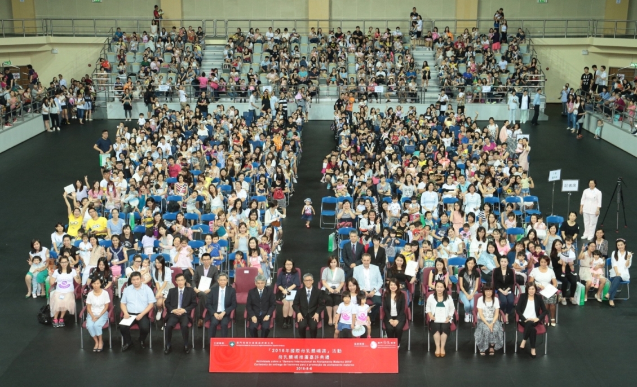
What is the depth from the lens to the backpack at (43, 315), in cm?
1146.9
